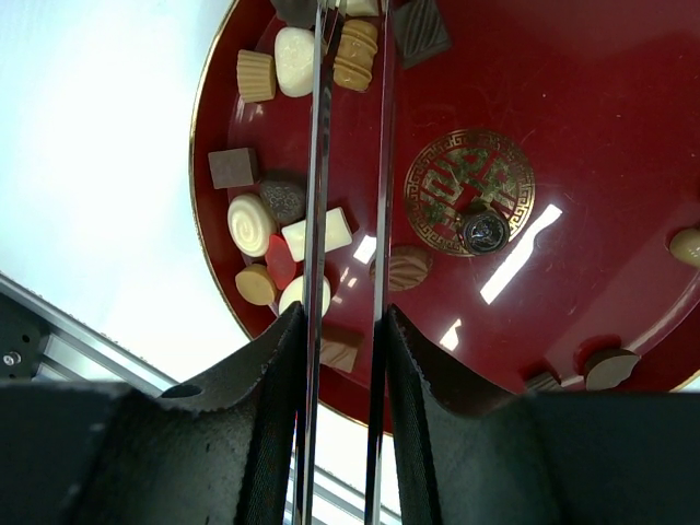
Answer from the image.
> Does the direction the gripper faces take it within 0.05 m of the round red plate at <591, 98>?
No.
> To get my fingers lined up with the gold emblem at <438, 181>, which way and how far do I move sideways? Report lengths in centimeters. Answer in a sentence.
I need to move sideways to line up with the gold emblem at <438, 181>, and the move is 5 cm to the right.
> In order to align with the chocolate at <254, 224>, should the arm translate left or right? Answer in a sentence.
Relative to my fingers, the chocolate at <254, 224> is on my left.
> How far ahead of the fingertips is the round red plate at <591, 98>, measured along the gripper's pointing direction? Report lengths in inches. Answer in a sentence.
Only counting the approach direction, the round red plate at <591, 98> is forward of the fingertip plane by 5 in.
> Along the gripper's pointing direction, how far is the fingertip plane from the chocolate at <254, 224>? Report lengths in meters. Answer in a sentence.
Along the tool axis, the chocolate at <254, 224> sits beyond the tool tip by 0.09 m.
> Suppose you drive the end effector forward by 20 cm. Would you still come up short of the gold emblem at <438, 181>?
No.
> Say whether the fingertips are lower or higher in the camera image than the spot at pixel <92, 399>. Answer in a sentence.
In the camera image, the fingertips appear higher than the spot at pixel <92, 399>.
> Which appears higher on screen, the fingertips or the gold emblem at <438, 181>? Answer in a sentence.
In the camera image, the gold emblem at <438, 181> appears higher than the fingertips.
